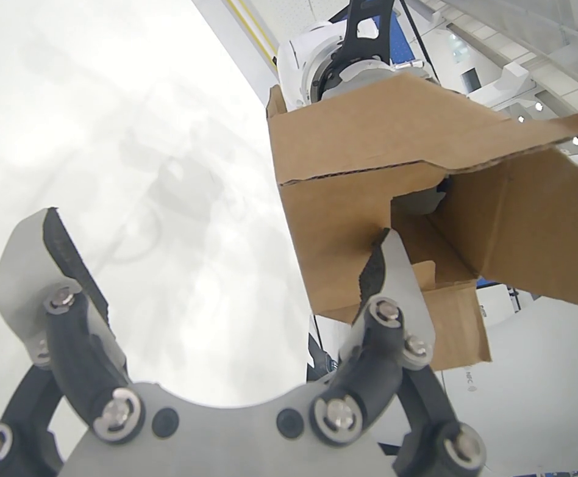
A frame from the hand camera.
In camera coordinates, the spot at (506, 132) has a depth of 3.9 inches.
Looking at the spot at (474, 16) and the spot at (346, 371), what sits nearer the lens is the spot at (346, 371).
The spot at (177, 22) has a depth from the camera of 17.6 inches.
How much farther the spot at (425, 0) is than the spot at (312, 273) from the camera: 206.6 inches.
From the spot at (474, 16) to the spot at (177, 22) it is 274.3 inches.
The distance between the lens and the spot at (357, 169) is 3.9 inches.
